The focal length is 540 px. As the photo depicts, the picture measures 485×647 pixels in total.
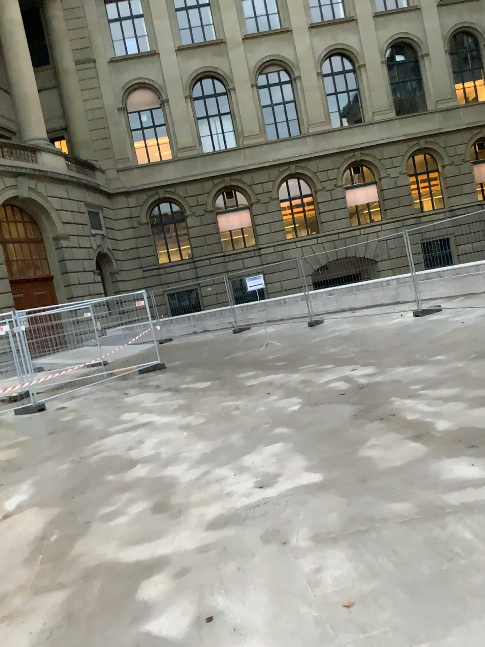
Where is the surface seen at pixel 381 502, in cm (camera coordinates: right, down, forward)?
(84, 111, 320)

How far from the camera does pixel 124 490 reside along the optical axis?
440 centimetres

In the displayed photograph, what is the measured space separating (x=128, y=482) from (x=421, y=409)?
2720mm

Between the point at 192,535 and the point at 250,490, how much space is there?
27.1 inches

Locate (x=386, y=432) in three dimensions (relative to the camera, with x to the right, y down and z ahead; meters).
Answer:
(1.23, 0.98, 4.55)

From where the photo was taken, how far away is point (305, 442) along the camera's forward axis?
4.75m

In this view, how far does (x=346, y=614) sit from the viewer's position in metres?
2.21

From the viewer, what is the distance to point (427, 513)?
9.69ft

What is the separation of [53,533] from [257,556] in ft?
5.69

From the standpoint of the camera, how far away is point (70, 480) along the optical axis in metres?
4.97

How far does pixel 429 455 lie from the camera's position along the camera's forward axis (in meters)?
3.81

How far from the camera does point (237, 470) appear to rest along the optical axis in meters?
4.37

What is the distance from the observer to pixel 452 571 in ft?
7.81

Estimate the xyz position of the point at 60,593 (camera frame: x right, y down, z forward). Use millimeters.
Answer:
(-983, 1509, 2918)

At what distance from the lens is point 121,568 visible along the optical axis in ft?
10.0
